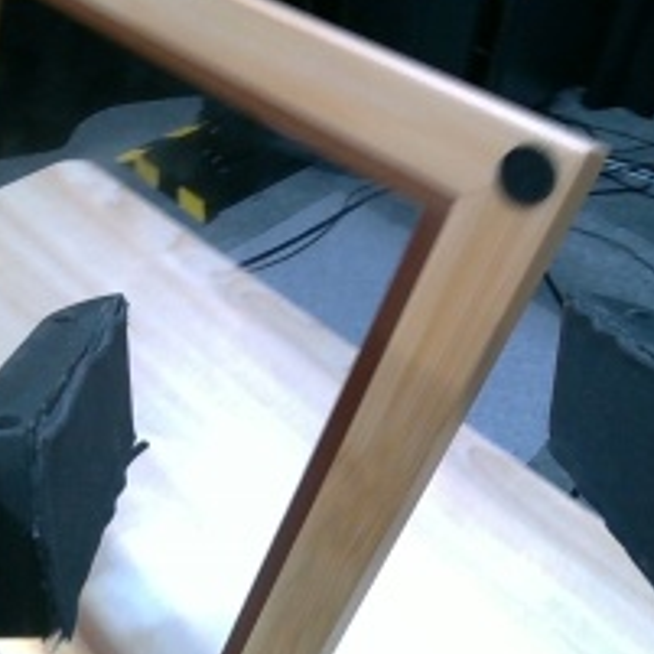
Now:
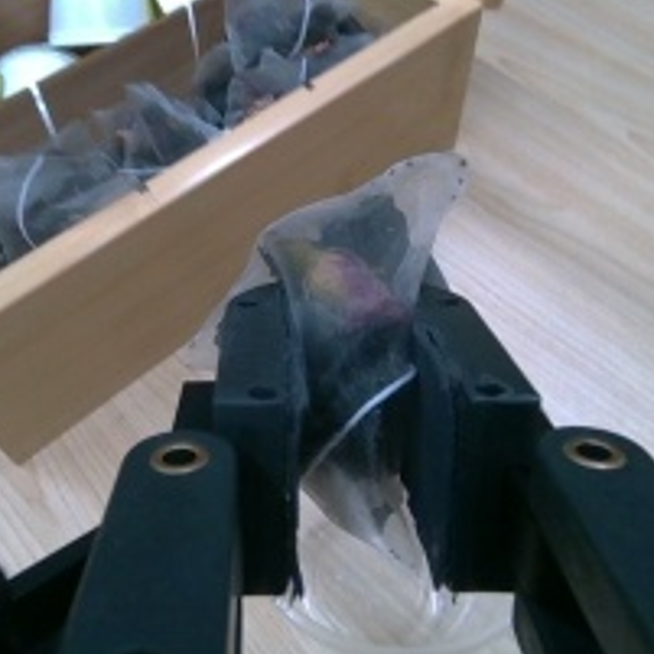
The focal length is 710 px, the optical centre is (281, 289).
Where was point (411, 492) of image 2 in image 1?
on the gripper
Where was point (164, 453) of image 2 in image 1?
on the gripper
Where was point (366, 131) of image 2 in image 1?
out of view
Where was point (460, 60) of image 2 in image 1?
out of view
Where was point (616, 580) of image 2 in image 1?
on the gripper
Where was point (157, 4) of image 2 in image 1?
out of view
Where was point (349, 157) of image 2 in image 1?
out of view
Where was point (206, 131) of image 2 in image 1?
out of view
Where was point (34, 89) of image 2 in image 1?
out of view
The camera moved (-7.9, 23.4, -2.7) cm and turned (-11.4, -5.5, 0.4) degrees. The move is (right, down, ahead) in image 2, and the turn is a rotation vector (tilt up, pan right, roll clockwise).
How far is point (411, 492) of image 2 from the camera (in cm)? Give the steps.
Match in image 1: it moves with the camera, so can't triangulate
Depth ≈ 9.2 cm
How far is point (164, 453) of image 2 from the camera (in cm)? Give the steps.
Match in image 1: it moves with the camera, so can't triangulate
Depth ≈ 7.1 cm
